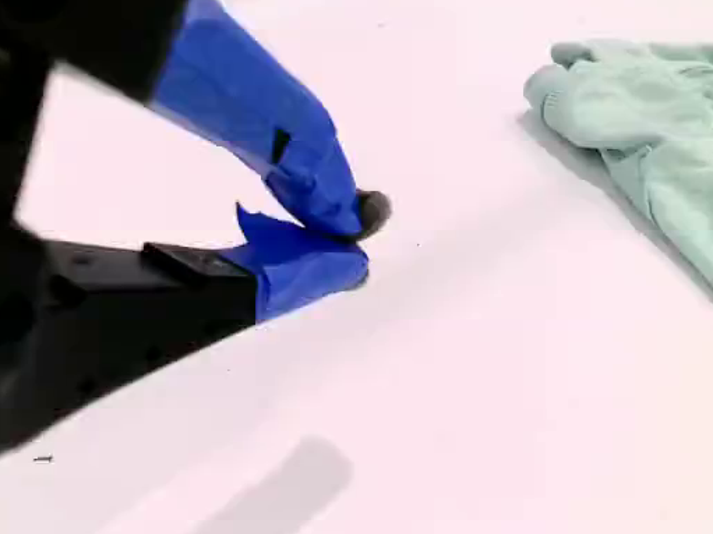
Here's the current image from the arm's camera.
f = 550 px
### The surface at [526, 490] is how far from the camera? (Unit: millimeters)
132

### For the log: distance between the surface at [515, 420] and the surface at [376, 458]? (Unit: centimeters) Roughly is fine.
4

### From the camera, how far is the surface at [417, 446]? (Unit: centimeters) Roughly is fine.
15

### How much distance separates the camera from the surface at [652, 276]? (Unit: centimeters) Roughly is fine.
18

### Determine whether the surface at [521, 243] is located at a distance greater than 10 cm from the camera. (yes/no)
yes

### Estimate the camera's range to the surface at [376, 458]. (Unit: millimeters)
149

